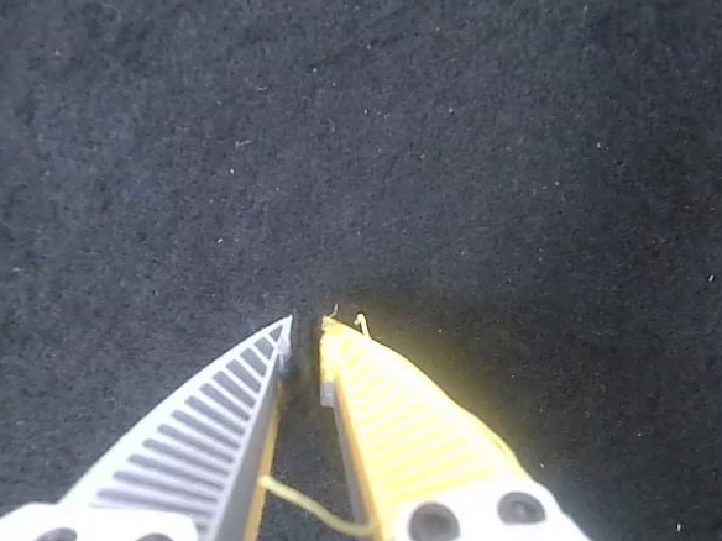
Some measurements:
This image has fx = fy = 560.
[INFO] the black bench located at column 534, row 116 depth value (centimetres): 14.0
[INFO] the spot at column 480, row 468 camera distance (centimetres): 8.6
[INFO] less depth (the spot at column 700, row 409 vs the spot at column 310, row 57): spot at column 310, row 57
